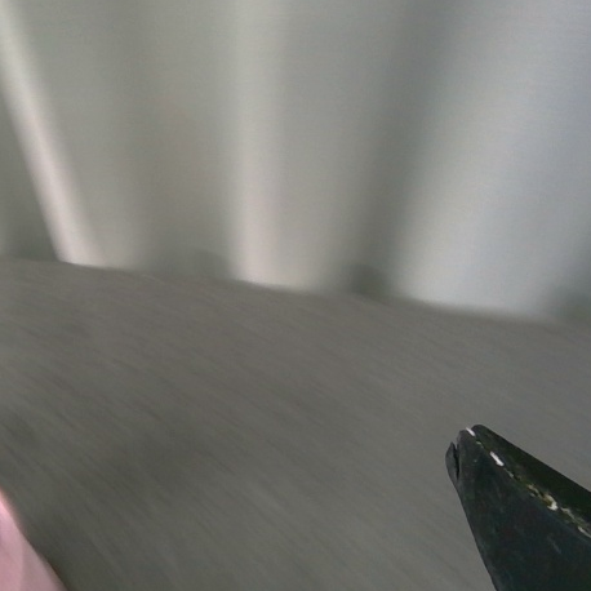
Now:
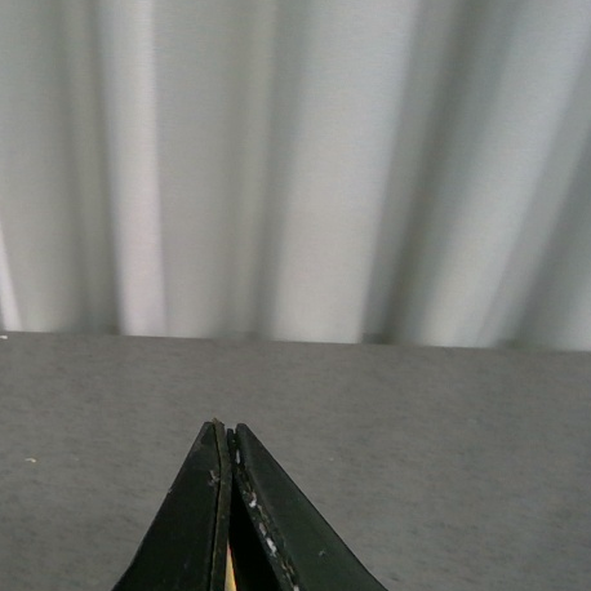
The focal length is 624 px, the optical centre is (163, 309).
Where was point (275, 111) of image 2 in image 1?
out of view
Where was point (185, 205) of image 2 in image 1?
[568, 105]
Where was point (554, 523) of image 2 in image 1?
out of view
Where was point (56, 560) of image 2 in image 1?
out of view
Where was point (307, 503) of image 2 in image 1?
on the gripper
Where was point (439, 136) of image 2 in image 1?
out of view
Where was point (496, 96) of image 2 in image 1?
out of view
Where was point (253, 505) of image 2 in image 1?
on the gripper
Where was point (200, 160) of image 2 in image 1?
out of view
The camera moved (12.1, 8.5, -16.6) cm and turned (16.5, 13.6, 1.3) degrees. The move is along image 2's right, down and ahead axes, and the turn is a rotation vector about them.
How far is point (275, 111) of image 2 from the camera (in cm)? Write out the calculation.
In image 1: out of view, so can't triangulate
Depth by eye: about 54.7 cm
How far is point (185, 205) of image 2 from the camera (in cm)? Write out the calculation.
In image 1: (568, 105)
Lens distortion: too large to triangulate
Depth by eye: about 57.7 cm
